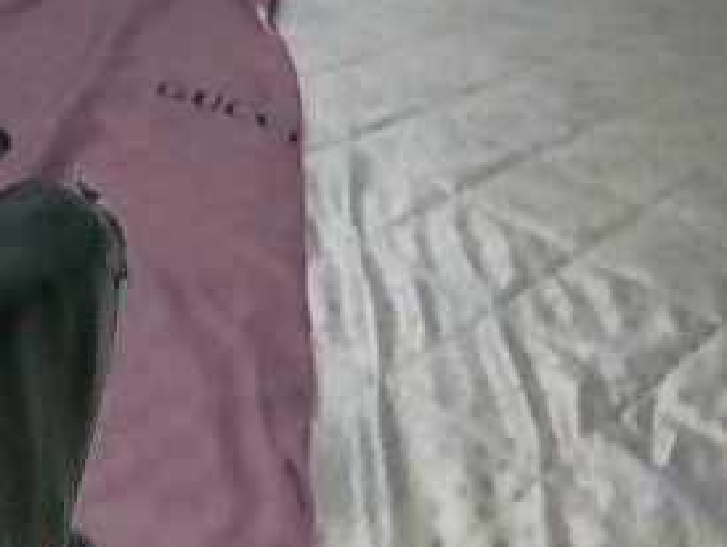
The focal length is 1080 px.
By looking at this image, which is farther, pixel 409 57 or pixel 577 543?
pixel 409 57

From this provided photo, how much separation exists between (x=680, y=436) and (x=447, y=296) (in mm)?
145

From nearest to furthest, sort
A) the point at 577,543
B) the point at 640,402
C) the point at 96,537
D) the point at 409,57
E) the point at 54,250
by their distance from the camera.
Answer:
1. the point at 54,250
2. the point at 96,537
3. the point at 577,543
4. the point at 640,402
5. the point at 409,57

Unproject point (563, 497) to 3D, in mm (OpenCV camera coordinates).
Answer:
(88, 98, 484)

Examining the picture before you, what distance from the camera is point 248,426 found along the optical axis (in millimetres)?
444

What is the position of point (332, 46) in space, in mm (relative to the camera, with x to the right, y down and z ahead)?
(-25, -184, 867)

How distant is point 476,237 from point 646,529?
0.757 feet

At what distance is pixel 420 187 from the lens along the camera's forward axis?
69.7 cm

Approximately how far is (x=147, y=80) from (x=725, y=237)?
15.40 inches

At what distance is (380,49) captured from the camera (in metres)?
0.877

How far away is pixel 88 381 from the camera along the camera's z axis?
0.301 feet

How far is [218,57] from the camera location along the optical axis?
0.753 metres

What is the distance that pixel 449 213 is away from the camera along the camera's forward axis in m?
0.677

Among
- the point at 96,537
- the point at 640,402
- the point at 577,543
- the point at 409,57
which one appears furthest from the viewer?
the point at 409,57

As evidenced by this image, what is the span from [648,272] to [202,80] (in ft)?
1.028

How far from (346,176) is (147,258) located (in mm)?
196

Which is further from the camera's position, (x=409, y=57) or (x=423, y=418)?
(x=409, y=57)

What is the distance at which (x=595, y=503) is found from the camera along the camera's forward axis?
19.05 inches

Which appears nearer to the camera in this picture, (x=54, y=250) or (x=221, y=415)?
(x=54, y=250)

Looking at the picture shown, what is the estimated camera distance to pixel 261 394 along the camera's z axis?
0.463 metres

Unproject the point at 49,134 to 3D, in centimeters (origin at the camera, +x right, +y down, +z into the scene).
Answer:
(-18.4, -8.2, 63.2)

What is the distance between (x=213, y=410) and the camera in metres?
0.449

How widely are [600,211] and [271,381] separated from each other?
31.9 cm
